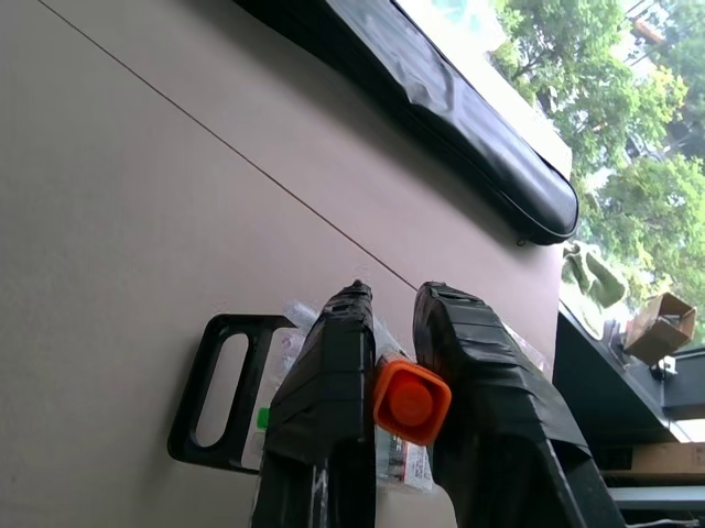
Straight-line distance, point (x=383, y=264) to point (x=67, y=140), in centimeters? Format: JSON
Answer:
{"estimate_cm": 22}
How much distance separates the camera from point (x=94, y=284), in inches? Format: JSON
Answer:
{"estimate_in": 9}
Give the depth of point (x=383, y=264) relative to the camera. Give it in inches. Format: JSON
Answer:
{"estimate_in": 13}
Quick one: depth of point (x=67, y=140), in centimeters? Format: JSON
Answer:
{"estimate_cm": 24}
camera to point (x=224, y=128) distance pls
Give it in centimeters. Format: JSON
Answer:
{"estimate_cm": 30}
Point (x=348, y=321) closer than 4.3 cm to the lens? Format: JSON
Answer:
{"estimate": false}
